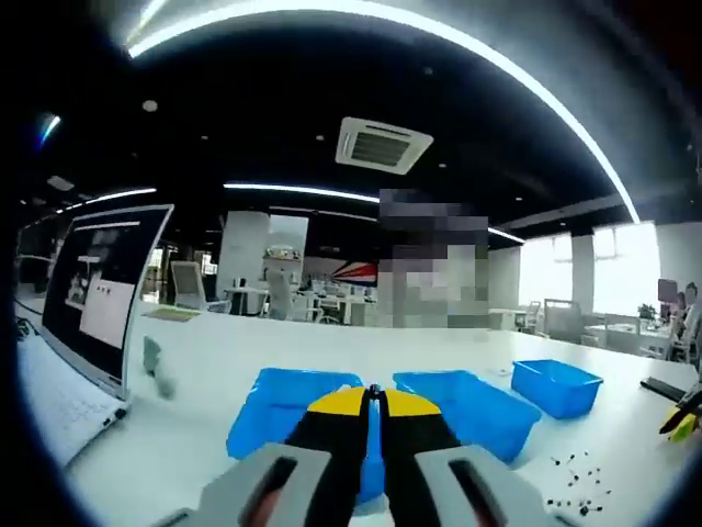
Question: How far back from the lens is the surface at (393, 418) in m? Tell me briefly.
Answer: 0.080 m from the camera.

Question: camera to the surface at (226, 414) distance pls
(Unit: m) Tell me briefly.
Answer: 0.206 m.

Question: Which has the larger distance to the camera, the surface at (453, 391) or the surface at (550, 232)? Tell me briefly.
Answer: Farther: the surface at (550, 232)

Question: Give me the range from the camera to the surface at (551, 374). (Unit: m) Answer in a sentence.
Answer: I'd say 0.342 m.

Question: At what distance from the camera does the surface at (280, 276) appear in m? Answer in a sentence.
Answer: It's about 2.066 m away.

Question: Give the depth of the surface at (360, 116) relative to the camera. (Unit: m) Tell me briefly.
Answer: Roughly 1.885 m from the viewpoint.

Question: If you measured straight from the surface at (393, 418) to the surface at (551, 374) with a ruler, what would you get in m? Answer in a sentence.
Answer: It's about 0.476 m.

